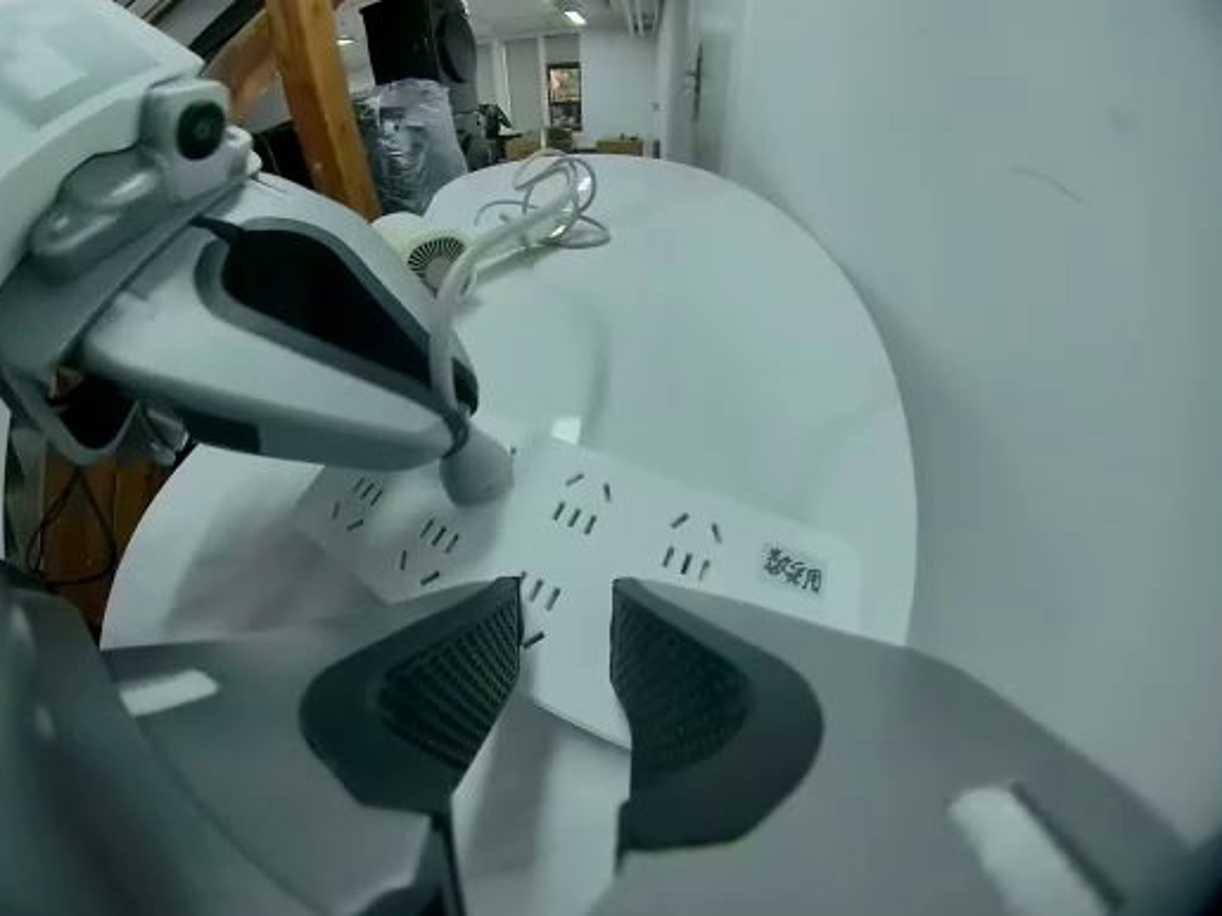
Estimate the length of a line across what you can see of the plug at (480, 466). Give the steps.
Actual span ≈ 2.9 cm
Opposite edges: (454, 499), (501, 442)
Span in the image = sqrt((501 - 454)^2 + (499 - 442)^2) = 74 px
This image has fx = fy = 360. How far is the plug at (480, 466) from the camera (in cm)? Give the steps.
Depth = focal length * actual span / span in the image = 360 * 2.9 / 74 = 14.1 cm
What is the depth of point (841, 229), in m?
0.317
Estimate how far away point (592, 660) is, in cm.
10.6
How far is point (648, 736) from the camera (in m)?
0.074
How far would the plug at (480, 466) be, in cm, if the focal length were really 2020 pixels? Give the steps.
Depth = focal length * actual span / span in the image = 2020 * 2.9 / 74 = 79.2 cm
